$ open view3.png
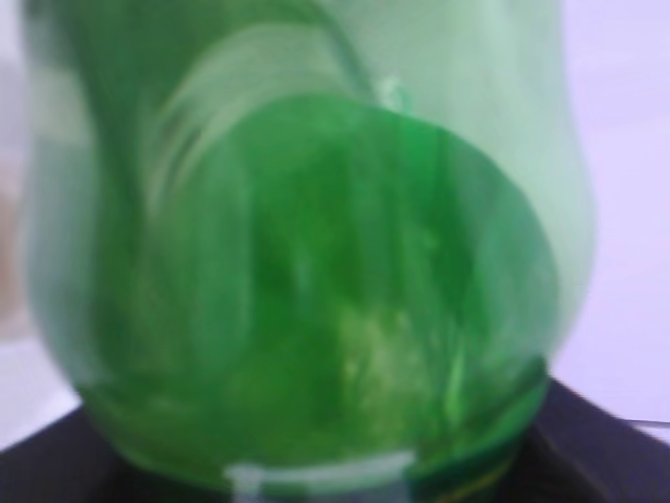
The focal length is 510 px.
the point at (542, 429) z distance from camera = 7 cm.
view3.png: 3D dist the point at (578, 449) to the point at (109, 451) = 6 cm.
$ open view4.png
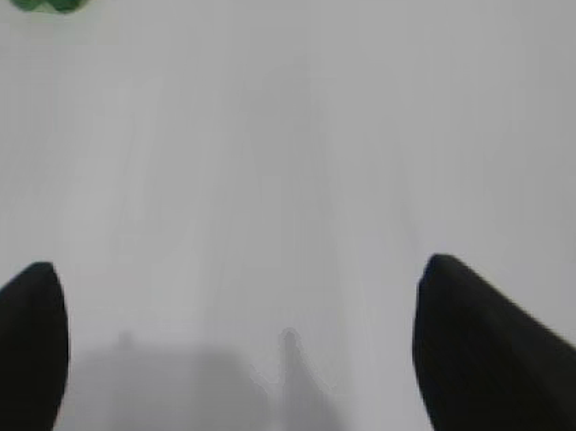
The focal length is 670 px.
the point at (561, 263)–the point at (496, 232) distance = 3 cm.
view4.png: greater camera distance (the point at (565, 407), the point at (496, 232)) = The point at (496, 232).
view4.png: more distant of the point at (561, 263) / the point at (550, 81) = The point at (550, 81).
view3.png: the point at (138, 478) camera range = 6 cm.
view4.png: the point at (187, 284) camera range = 26 cm.
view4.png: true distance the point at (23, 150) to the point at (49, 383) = 20 cm.
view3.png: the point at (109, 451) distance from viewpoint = 7 cm.
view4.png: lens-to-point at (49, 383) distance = 11 cm.
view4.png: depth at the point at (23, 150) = 29 cm.
